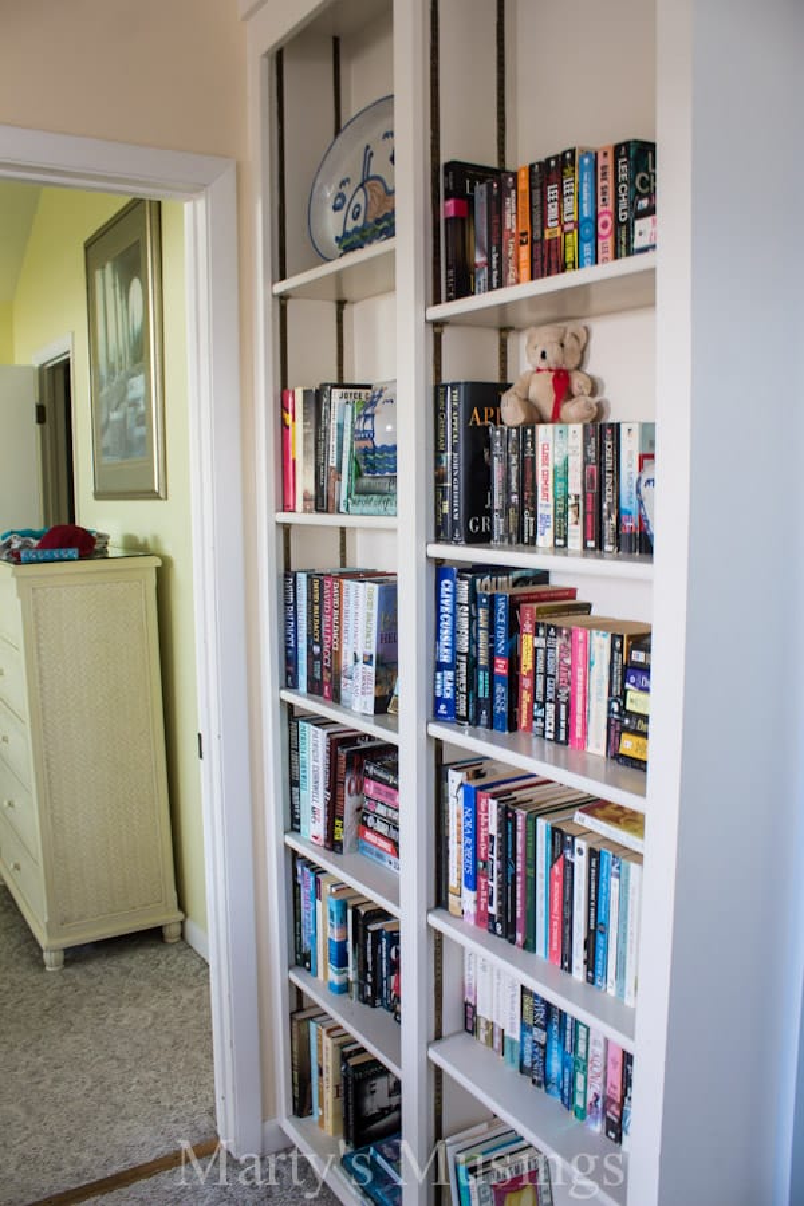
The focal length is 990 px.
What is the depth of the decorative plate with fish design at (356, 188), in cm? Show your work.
Edge pixels: (391, 95), (324, 261)
Actual span ≈ 33.0 cm
Apparent span = √((391 - 324)² + (261 - 95)²) = 179 px
Distance from the camera = focal length × actual span / apparent span = 990 × 33.0 / 179 = 182.5 cm
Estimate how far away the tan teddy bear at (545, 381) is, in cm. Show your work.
Edge pixels: (551, 324), (551, 424)
Actual span ≈ 15.2 cm
Apparent span = 424 - 324 = 100 px
Distance from the camera = focal length × actual span / apparent span = 990 × 15.2 / 100 = 150.5 cm
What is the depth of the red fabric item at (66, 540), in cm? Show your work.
Edge pixels: (40, 538), (94, 549)
Actual span ≈ 17.1 cm
Apparent span = √((94 - 40)² + (549 - 538)²) = 55 px
Distance from the camera = focal length × actual span / apparent span = 990 × 17.1 / 55 = 307.8 cm
